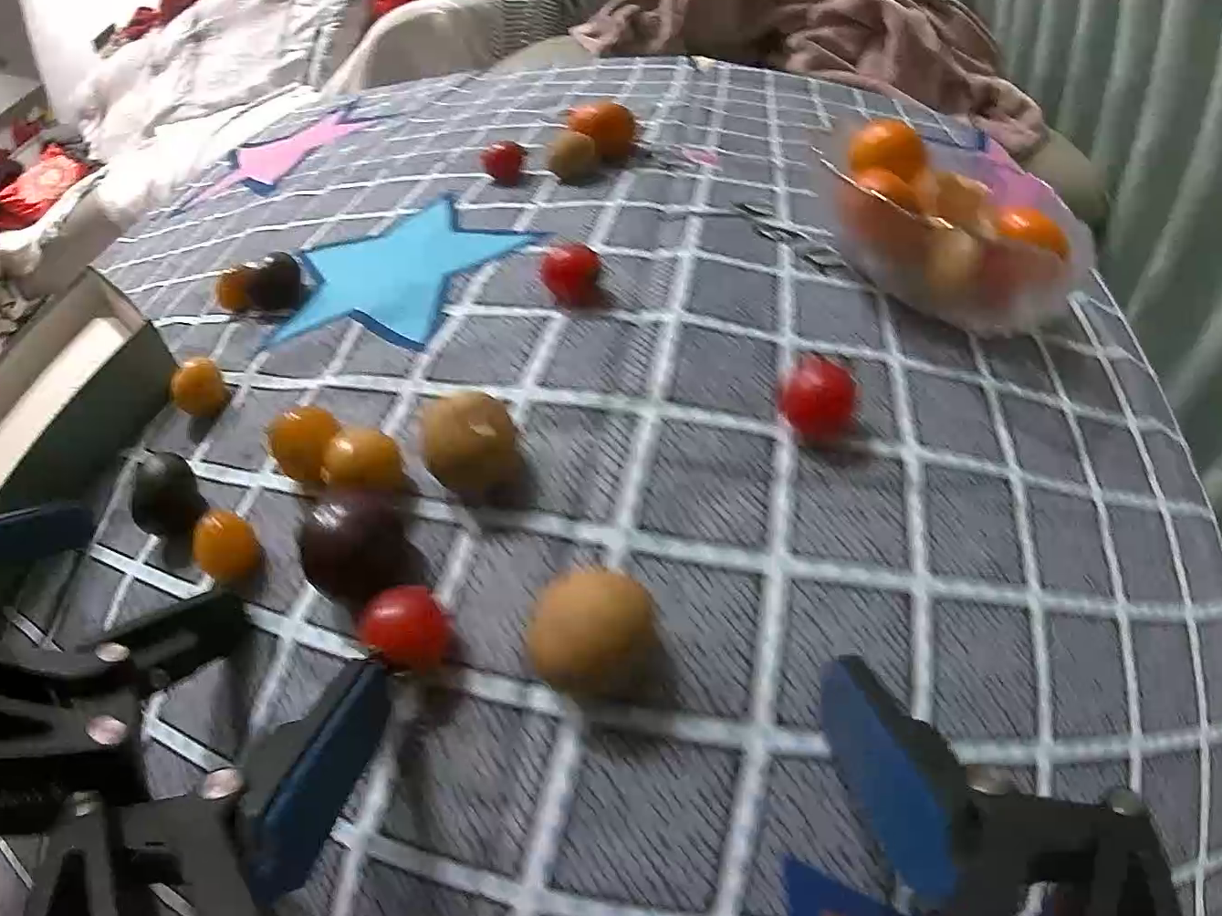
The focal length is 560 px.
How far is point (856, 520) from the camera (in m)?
0.136
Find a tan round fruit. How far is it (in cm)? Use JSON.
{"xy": [591, 632], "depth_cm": 10.4}
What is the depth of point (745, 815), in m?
0.100
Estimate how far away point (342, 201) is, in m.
0.269
